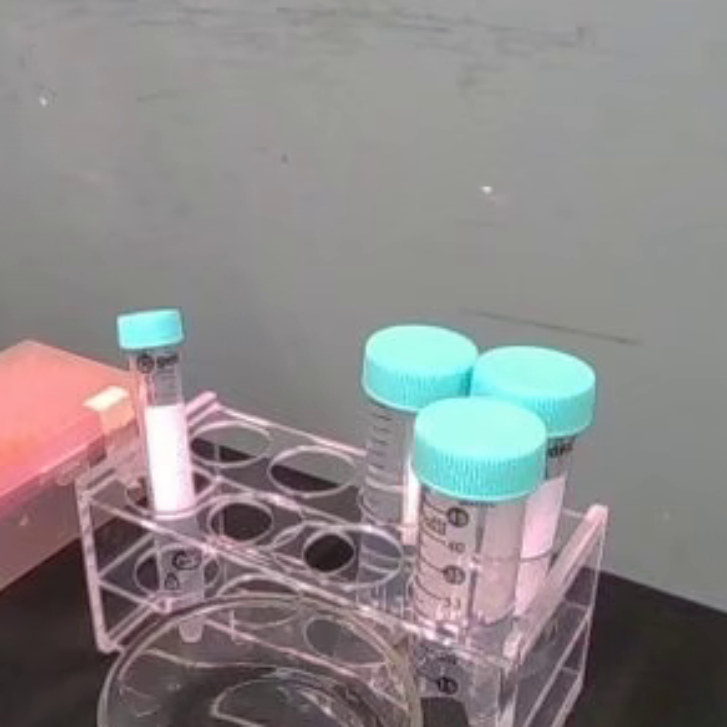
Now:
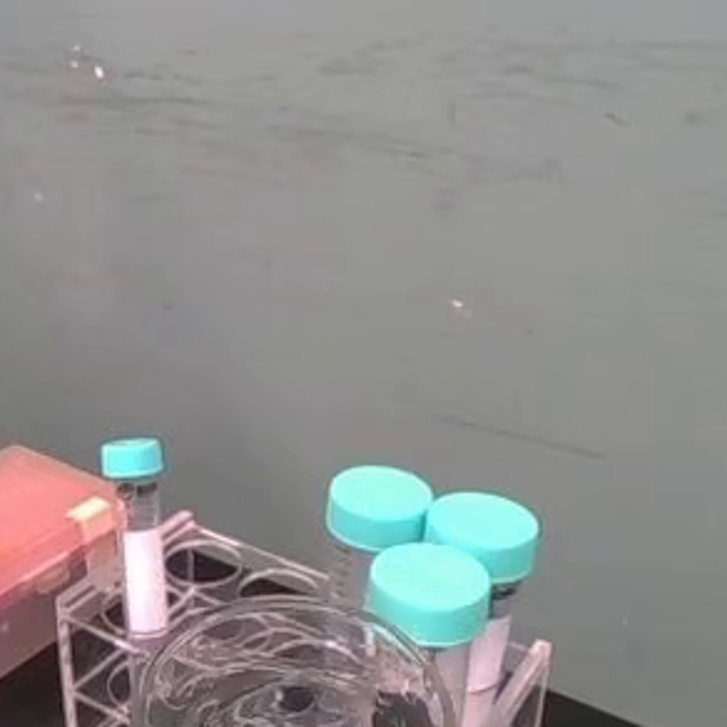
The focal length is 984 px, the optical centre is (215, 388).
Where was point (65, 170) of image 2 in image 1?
[69, 71]
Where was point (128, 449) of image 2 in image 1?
[145, 319]
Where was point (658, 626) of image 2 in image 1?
[699, 517]
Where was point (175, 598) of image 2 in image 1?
[202, 480]
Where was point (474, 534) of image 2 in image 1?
[525, 385]
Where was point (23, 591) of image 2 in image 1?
[42, 483]
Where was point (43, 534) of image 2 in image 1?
[60, 425]
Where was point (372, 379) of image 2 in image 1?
[396, 274]
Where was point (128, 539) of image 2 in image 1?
[150, 415]
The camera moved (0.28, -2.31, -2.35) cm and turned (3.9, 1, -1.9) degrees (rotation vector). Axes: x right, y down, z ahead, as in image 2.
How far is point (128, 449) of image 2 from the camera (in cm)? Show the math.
Same point in image 1: (145, 319)
Lens distortion: small
Corrected for the turn = (145, 319) rotated by (-3.9, -1, 1.9) degrees = (129, 383)
Shift in y = 383 - 449 = -66 px
Pixels from centre = 383 - 388 = -5 px
Depth = (focal length * move down - pixels from centre * move ahead) / shift = (984 * (-2.31) - (-5) * (-2.35)) / (-66) = (-2273.04 - 11.75) / (-66) = -2284.79 / (-66) = 34.6 cm
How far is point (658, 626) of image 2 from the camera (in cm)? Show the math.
Same point in image 1: (699, 517)
Lens distortion: small
Corrected for the turn = (699, 517) rotated by (-3.9, -1, 1.9) degrees = (678, 600)
Shift in y = 600 - 626 = -26 px
Pixels from centre = 600 - 388 = 212 px
Depth = (focal length * move down - pixels from centre * move ahead) / shift = (984 * (-2.31) - 212 * (-2.35)) / (-26) = (-2273.04 - (-498.2)) / (-26) = -1774.84 / (-26) = 68.3 cm
